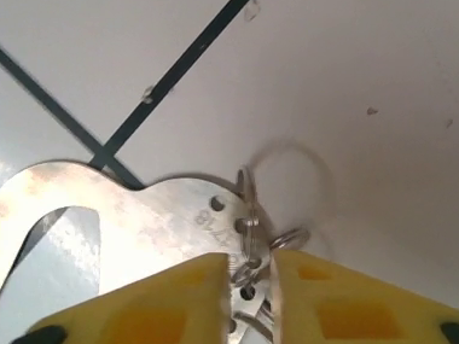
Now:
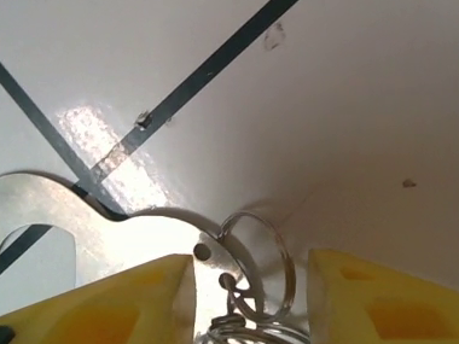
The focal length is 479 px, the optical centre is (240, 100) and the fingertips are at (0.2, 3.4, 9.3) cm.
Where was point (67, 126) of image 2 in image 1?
[79, 108]
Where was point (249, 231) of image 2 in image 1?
[254, 180]
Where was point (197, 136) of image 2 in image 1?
[198, 101]
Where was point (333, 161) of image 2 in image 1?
[312, 103]
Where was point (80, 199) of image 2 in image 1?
[99, 175]
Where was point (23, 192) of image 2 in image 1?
[45, 180]
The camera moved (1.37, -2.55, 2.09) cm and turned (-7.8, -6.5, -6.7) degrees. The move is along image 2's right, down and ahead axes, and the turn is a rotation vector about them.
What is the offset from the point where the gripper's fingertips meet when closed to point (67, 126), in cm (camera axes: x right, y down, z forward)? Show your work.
Match in image 1: (79, 108)
Lens distortion: small
With the camera's turn undone = (79, 108) rotated by (7.8, 6.5, 6.7) degrees = (140, 28)
Parallax in y = 28 - 126 = -98 px
Pixels from centre = 28 - 100 = -72 px
Depth = (focal length * move down - pixels from centre * move ahead) / parallax = (479 * (-2.55) - (-72) * 2.09) / (-98) = (-1221.45 - (-150.48)) / (-98) = -1070.97 / (-98) = 10.9 cm
Right of the camera = (x - centre x) * depth / focal length = (67 - 240) * 10.9 / 479 = -3.9 cm
Down from the camera = (y - centre y) * depth / focal length = (126 - 100) * 10.9 / 479 = 0.6 cm
From the fingertips = (right, down, depth) - fingertips = (-3.9, 0.6, 10.9) - (0.2, 3.4, 9.3) = (-4.1, -2.8, 1.6) cm
Would the fingertips close on that exact spot? no
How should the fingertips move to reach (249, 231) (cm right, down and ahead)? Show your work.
Match in image 1: (254, 180)
Lens distortion: small
With the camera's turn undone = (254, 180) rotated by (7.8, 6.5, 6.7) degrees = (303, 119)
Parallax in y = 119 - 231 = -112 px
Pixels from centre = 119 - 100 = 19 px
Depth = (focal length * move down - pixels from centre * move ahead) / parallax = (479 * (-2.55) - 19 * 2.09) / (-112) = (-1221.45 - 39.71) / (-112) = -1261.16 / (-112) = 11.3 cm
Right of the camera = (x - centre x) * depth / focal length = (249 - 240) * 11.3 / 479 = 0.2 cm
Down from the camera = (y - centre y) * depth / focal length = (231 - 100) * 11.3 / 479 = 3.1 cm
From the fingertips = (right, down, depth) - fingertips = (0.2, 3.1, 11.3) - (0.2, 3.4, 9.3) = (0.0, -0.3, 2.0) cm
Would the fingertips close on that exact spot? no
